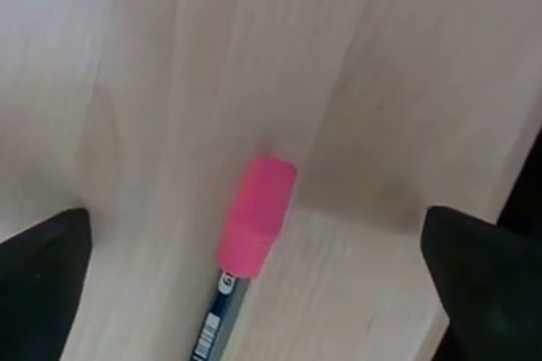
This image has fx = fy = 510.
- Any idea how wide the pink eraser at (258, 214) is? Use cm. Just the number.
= 1.2
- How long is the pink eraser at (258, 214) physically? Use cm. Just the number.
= 2.7
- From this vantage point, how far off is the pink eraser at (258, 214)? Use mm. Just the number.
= 107
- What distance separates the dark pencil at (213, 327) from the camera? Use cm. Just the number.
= 11.8
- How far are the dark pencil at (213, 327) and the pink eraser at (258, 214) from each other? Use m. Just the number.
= 0.031
